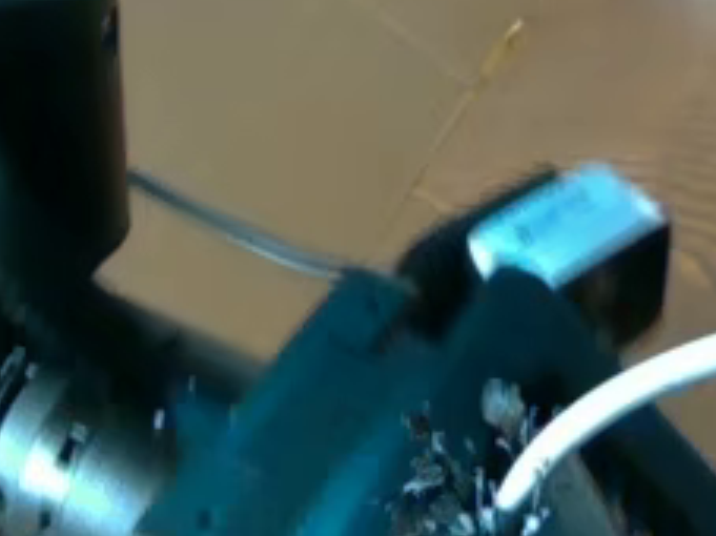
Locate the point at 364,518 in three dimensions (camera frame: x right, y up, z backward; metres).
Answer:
(0.001, -0.033, -0.142)

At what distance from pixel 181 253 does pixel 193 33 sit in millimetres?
195

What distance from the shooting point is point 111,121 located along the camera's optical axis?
20.2 cm

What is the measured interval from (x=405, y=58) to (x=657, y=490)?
0.848 m

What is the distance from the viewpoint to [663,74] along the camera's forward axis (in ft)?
2.174

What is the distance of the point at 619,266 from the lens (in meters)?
0.215

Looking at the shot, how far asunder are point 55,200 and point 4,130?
1.7cm

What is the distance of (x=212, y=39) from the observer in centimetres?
91.0

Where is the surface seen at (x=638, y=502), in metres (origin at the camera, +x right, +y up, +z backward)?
(0.040, -0.033, -0.145)

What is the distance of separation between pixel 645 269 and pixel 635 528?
0.292 ft

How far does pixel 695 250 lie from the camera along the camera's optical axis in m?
0.521

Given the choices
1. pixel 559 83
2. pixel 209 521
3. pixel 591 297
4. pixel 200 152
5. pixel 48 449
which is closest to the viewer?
pixel 209 521

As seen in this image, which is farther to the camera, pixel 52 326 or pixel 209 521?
pixel 52 326

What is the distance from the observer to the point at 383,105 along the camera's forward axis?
0.963m

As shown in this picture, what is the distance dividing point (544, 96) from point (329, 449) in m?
0.711

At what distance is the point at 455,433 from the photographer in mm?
150

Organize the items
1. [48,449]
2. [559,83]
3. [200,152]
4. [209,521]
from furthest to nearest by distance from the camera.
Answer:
[200,152]
[559,83]
[48,449]
[209,521]

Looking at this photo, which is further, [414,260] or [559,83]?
[559,83]

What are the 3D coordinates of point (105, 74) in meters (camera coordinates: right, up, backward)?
(-0.047, 0.037, -0.196)

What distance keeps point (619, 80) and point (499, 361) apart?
602 millimetres

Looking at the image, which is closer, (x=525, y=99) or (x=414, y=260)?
(x=414, y=260)

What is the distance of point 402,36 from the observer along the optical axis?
0.955m

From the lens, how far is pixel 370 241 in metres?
0.984
